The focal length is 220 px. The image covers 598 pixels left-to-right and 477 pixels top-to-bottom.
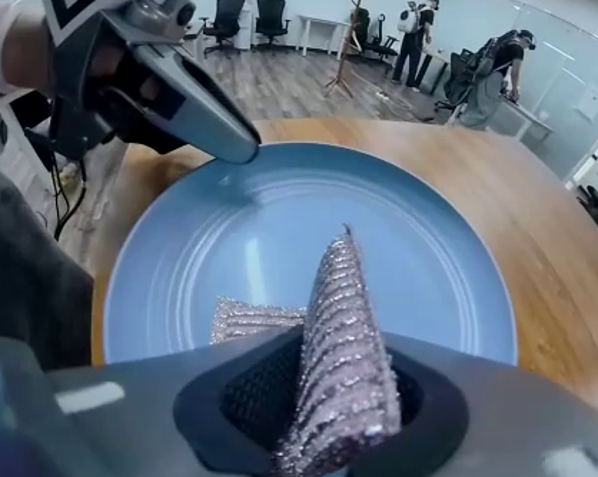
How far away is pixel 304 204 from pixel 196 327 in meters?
0.120

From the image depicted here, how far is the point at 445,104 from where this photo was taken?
2408 millimetres

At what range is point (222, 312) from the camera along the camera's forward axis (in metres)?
0.126

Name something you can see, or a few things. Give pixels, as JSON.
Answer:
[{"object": "silvery mesh scrubber", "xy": [336, 349]}]

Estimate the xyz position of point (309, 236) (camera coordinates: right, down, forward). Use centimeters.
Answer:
(0.8, -0.2, 16.6)

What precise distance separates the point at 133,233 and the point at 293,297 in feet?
0.345

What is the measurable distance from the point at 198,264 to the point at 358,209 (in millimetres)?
134

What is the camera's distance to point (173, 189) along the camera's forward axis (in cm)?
13.4

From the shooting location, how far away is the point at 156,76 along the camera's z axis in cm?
9.3

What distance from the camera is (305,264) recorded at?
153 millimetres

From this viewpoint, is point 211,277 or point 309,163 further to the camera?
point 309,163

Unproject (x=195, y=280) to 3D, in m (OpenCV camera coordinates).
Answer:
(-0.067, 0.028, 0.134)

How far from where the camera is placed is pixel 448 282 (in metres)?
0.149

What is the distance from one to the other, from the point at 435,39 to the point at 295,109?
364.1cm

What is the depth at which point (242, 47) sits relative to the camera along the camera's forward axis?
2997 millimetres

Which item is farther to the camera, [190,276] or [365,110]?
[365,110]

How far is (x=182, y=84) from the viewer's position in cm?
10.2

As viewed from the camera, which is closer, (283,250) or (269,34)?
(283,250)
